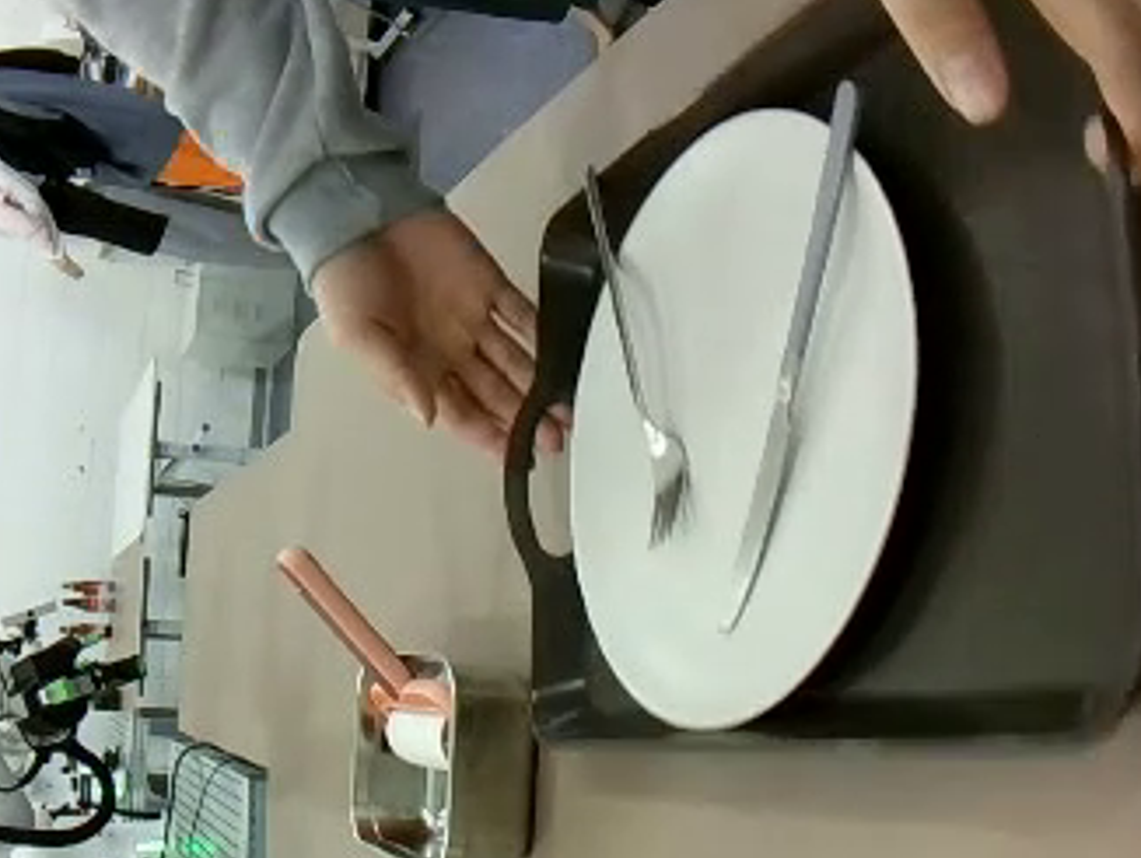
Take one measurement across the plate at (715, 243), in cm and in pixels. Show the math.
Physical size ≈ 25.6 cm
Opposite edges: (699, 725), (786, 112)
Size in pixels = √((786 − 699)² + (725 − 112)²) = 619 px
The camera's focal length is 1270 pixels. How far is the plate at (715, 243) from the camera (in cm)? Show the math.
Depth = focal length × physical size / size in pixels = 1270 × 25.6 / 619 = 52.5 cm
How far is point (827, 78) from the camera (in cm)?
48.3
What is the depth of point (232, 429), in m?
5.841
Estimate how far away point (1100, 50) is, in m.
0.306
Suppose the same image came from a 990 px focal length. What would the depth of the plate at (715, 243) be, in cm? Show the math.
Depth = focal length × physical size / size in pixels = 990 × 25.6 / 619 = 40.9 cm
